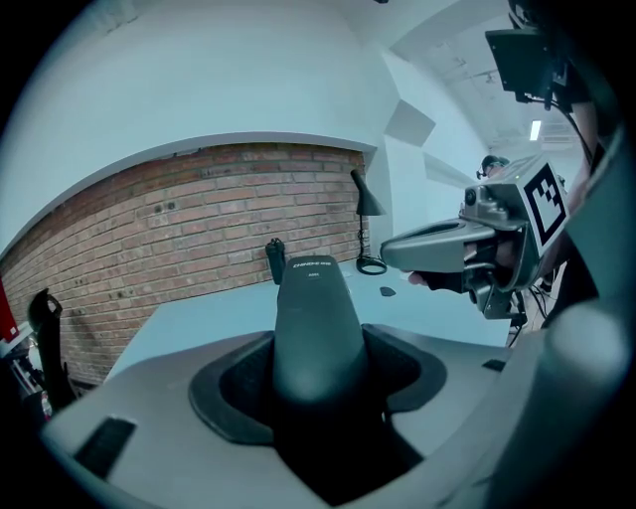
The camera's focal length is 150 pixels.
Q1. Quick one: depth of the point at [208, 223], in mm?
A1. ~576 millimetres.

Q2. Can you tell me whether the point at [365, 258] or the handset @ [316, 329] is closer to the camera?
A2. The handset @ [316, 329].

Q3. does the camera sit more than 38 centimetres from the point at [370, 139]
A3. Yes.

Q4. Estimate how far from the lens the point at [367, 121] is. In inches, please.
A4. ~26 inches.

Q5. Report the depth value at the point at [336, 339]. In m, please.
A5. ~0.09 metres.

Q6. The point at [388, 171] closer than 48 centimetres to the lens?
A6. No.

